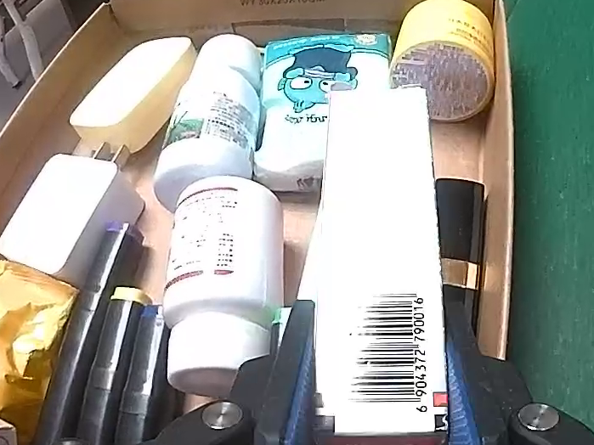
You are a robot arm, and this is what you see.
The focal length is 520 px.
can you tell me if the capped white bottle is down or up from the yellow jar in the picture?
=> Down.
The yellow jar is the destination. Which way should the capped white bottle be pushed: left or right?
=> Right.
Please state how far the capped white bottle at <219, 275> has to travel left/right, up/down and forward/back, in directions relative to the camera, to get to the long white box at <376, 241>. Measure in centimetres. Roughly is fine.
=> Right 4 cm; up 1 cm; back 2 cm.
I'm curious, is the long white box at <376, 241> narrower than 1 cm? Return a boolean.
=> False
